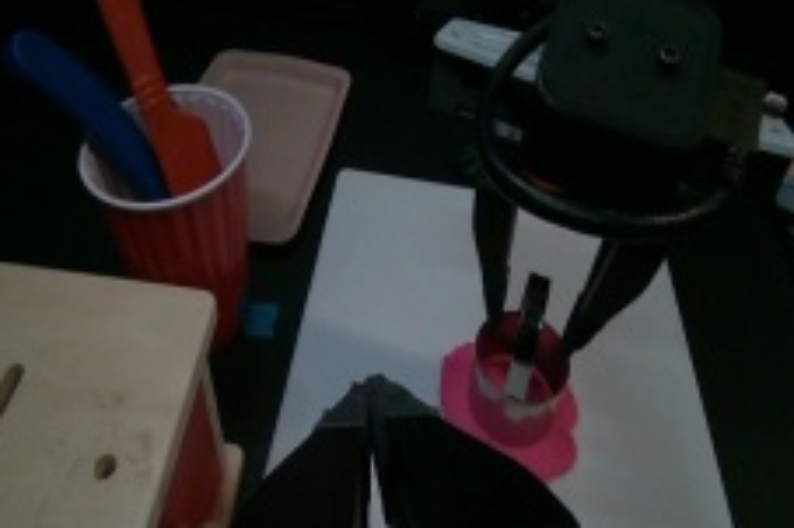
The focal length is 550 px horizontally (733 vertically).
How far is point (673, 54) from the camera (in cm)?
19.2
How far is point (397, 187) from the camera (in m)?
0.464
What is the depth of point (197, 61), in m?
0.574
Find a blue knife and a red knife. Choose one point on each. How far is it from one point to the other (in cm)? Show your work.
Blue knife: pixel (68, 85), depth: about 28.6 cm
Red knife: pixel (127, 26), depth: about 30.9 cm
Difference in the image plane: about 3.9 cm
Depth difference = 30.9 - 28.6 = 2.3 cm
Straight-line distance = sqrt(difference in the image plane^2 + depth difference^2) = sqrt(3.9^2 + 2.3^2) = 4.5 cm
